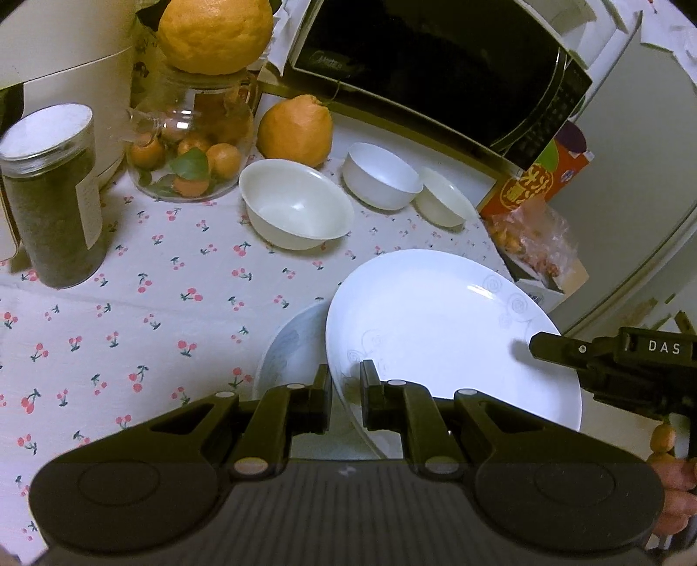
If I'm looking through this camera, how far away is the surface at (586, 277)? Roughly 713 mm.
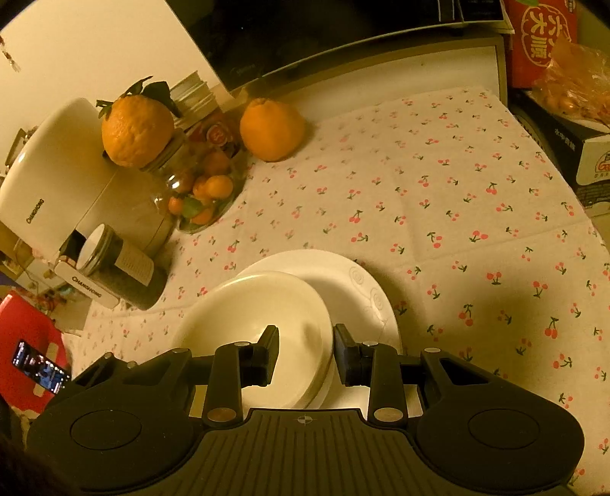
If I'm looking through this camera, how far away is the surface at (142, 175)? Roughly 378 mm.
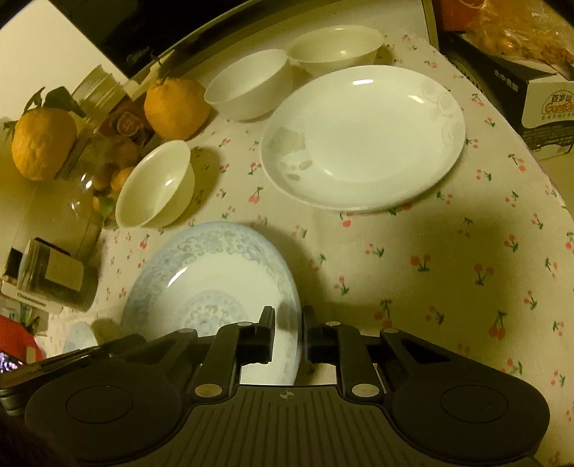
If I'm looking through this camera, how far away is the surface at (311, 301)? Roughly 180 mm.
